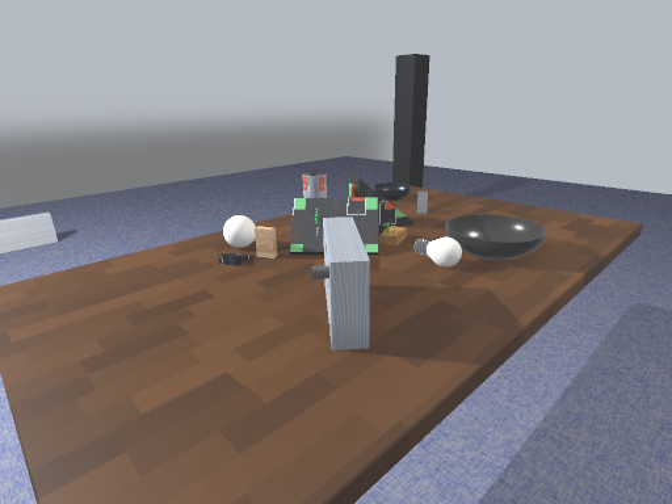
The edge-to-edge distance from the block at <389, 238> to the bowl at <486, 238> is 3.7 in.
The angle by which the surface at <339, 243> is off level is 0 deg.
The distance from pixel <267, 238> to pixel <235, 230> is 3.1 in.
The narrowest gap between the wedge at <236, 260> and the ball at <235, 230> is 0.7 in.
